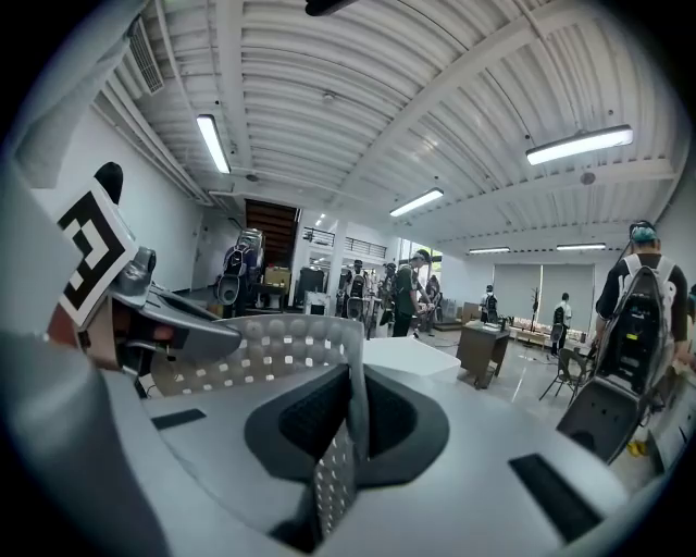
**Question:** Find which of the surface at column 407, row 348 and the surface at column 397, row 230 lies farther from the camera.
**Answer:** surface at column 397, row 230

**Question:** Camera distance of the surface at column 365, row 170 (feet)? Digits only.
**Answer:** 6.9

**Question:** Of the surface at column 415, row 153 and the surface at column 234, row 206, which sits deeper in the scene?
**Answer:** surface at column 234, row 206

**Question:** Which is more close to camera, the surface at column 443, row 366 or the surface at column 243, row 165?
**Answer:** surface at column 443, row 366

